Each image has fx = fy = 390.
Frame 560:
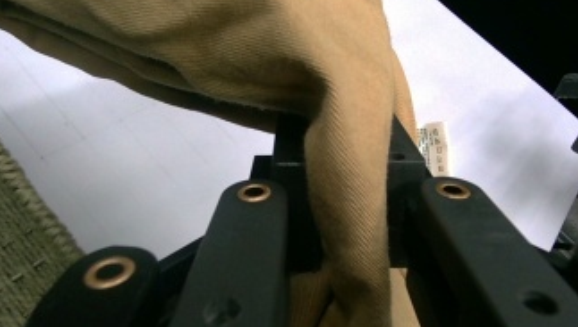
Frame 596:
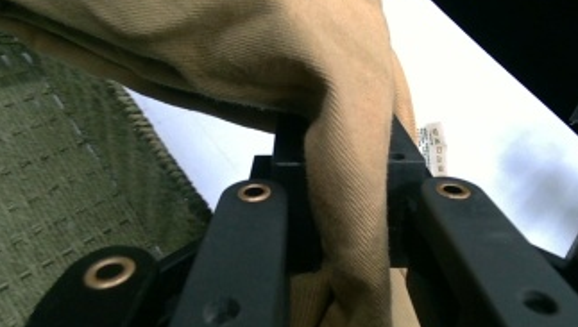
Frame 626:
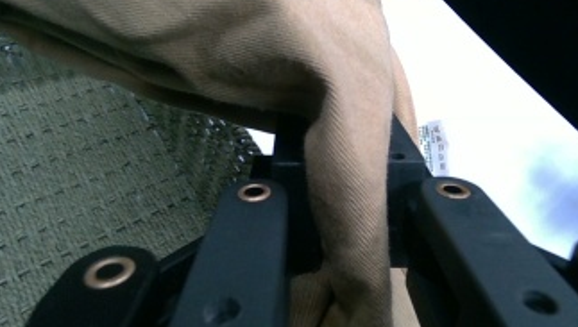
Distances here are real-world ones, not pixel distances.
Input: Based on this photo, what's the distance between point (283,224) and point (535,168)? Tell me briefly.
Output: About 52.5 centimetres, straight-line.
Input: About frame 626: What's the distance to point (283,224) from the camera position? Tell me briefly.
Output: Roughly 7.2 centimetres from the viewpoint.
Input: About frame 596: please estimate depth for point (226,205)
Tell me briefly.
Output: I'd say 7.7 centimetres.
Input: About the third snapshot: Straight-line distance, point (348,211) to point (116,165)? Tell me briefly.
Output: About 27.4 centimetres, straight-line.
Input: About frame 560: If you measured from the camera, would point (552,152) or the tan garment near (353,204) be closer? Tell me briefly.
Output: The tan garment near (353,204) sits closer.
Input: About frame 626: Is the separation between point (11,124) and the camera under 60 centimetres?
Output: Yes.
